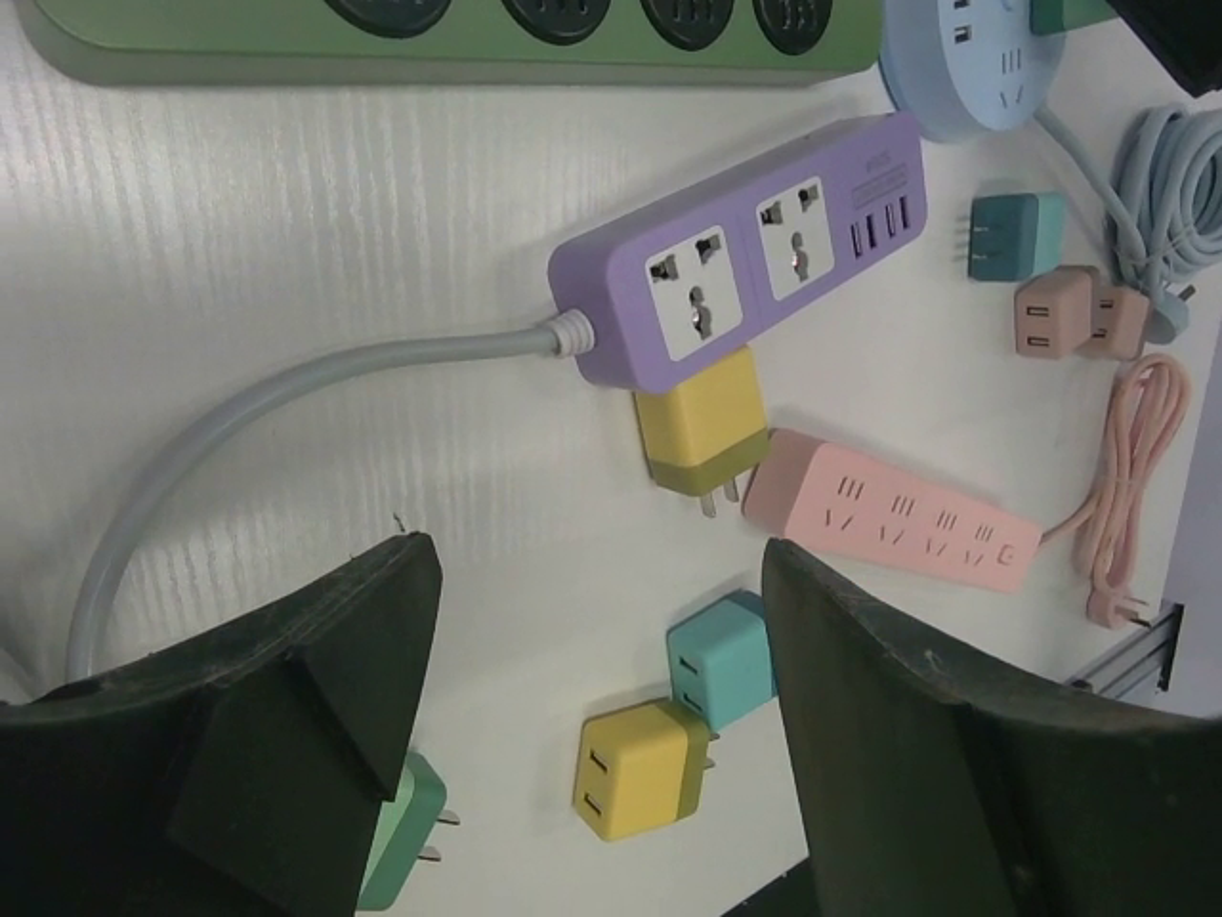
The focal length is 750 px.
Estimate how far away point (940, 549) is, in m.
0.366
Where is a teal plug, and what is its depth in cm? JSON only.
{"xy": [1012, 234], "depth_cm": 35.9}
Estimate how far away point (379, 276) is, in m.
0.205
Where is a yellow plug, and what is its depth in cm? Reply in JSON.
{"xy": [705, 425], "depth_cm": 25.5}
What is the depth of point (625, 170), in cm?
24.4
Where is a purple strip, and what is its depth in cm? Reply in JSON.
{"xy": [745, 249], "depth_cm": 24.3}
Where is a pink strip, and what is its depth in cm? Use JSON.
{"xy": [896, 511], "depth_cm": 33.3}
